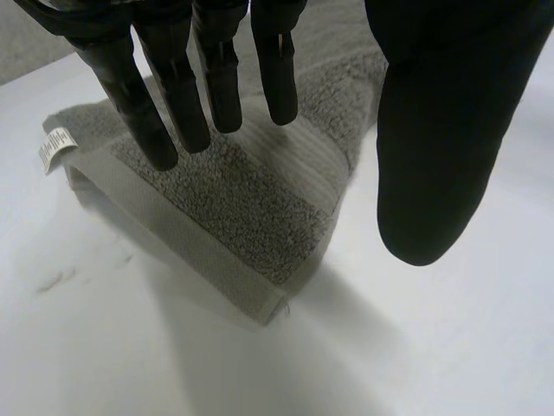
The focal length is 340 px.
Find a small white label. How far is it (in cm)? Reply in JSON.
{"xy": [58, 139], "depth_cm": 32.8}
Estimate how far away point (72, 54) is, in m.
0.628
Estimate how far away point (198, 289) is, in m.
0.197
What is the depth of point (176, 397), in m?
0.164
